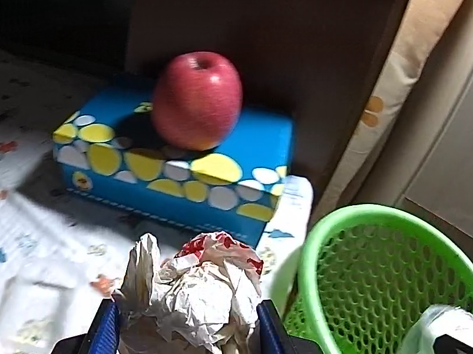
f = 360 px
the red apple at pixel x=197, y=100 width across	80 mm
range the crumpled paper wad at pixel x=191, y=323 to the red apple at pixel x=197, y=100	220 mm
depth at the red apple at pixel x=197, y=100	286 mm
